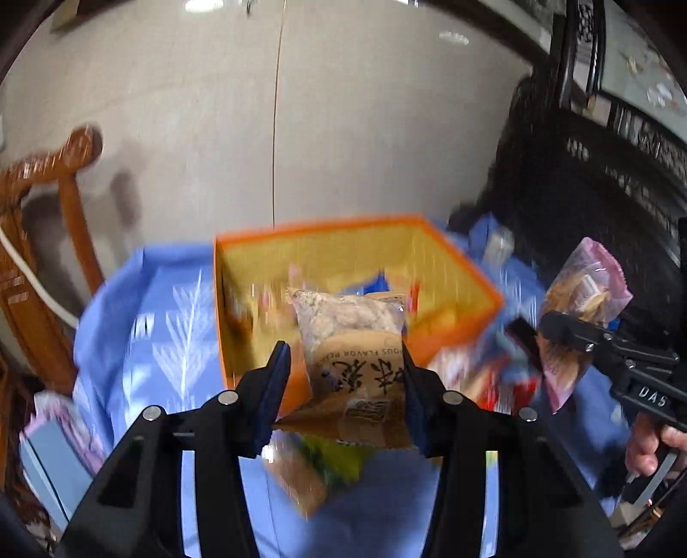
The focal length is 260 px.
How far away does pixel (300, 268) sit from the point where this was shot in cm?
Maybe 41.3 cm.
Range to the box at (454, 279) in cm?
Maybe 38.2 cm.
Distance of the brown packet at (356, 343) from the lens in cm?
Approximately 11.2 cm.
What distance separates pixel (504, 126) from the camera in cm?
47.1 cm from the camera.
